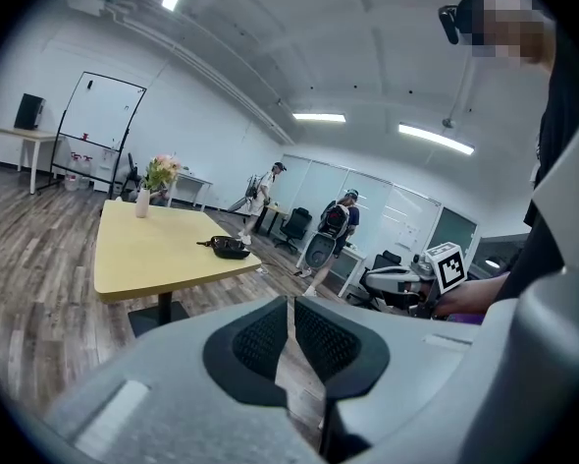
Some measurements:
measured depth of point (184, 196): 10.0 feet
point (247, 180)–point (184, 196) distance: 5.8 feet
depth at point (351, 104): 8.4 feet
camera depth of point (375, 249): 9.7 feet
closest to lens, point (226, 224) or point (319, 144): point (226, 224)
